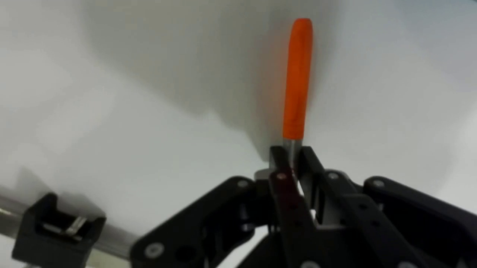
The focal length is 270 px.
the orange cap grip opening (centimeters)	1.2
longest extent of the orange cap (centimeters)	6.5
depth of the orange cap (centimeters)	14.3
